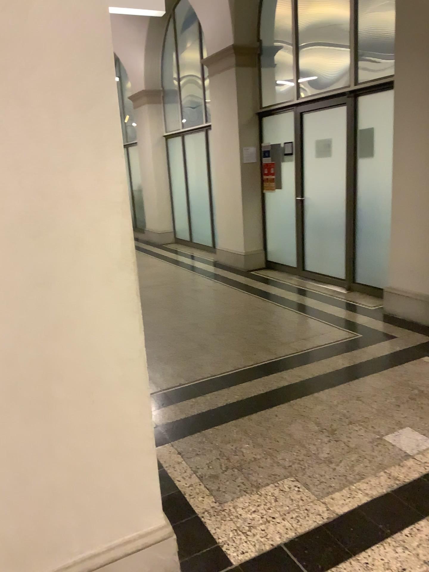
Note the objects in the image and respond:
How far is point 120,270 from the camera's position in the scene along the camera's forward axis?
1480mm

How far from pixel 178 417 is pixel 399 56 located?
3.45 metres

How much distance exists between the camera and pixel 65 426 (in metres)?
1.49

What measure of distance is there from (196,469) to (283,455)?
0.46 meters

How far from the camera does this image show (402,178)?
4.27m

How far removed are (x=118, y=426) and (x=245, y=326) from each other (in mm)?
3038

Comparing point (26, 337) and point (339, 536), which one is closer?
point (26, 337)

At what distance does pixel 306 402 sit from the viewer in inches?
119

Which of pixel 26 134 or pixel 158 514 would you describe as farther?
pixel 158 514

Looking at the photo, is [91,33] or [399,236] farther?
[399,236]

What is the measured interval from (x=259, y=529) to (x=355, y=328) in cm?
259

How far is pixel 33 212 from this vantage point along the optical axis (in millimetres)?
1337

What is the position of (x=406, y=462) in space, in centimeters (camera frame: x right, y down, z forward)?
(96, 91, 236)

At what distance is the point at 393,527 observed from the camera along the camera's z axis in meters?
1.95

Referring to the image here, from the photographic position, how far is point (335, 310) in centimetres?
479

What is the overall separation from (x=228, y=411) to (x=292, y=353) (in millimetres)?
1038

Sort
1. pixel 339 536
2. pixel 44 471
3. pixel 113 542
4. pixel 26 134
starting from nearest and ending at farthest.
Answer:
pixel 26 134 < pixel 44 471 < pixel 113 542 < pixel 339 536

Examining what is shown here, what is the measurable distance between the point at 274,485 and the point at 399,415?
973 millimetres

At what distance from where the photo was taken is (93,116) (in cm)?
137

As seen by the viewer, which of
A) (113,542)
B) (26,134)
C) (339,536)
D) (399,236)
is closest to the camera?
(26,134)

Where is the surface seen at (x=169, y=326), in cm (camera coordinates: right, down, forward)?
(-43, 46, 467)

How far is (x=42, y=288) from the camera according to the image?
138 centimetres

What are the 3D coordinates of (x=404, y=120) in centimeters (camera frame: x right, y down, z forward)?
(166, -138, 413)
